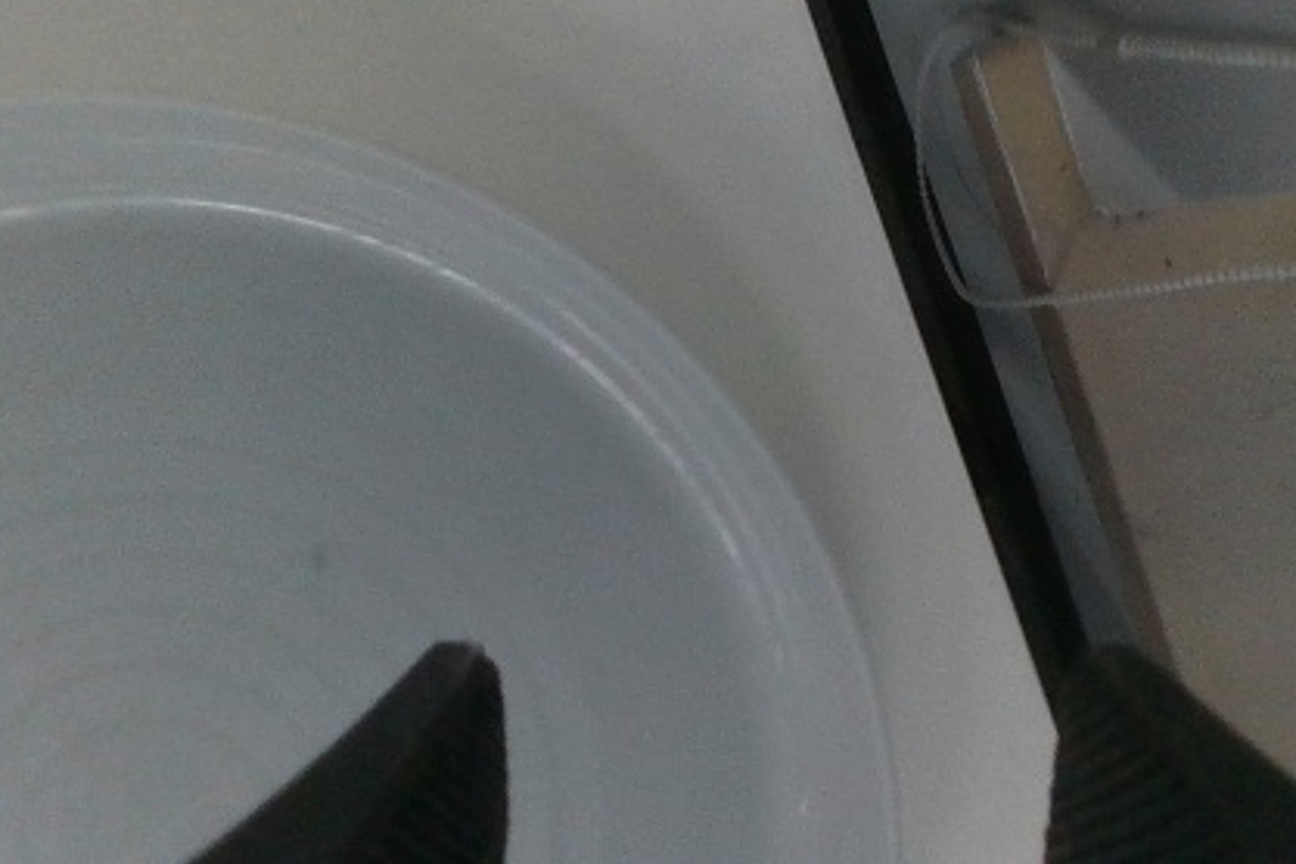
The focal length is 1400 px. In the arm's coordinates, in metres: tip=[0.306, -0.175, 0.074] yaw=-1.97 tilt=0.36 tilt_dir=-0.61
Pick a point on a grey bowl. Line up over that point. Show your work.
Grey bowl: at (184, 557)
Where the gripper would land: (717, 623)
Gap right in the image ≈ -0.068 m
Gap up in the image ≈ 0.009 m
Image right, in the arm's axes = (cos(yaw), sin(yaw)) = (cos(-1.97), sin(-1.97)) = (-0.389, -0.921)
Image up, in the arm's axes = (-sin(yaw), cos(yaw)) = (0.921, -0.389)
Move = gap right * image right + gap up * image up = -0.068 * (-0.389, -0.921) + 0.009 * (0.921, -0.389) = (0.035, 0.059) m
New position = tip + move = (0.306, -0.175) + (0.035, 0.059) = (0.341, -0.116) m
Distance to move = sqrt(0.035^2 + 0.059^2) = 0.069 m
Lined up already (within 0.02 m)? 0.069 >= 0.02, so no
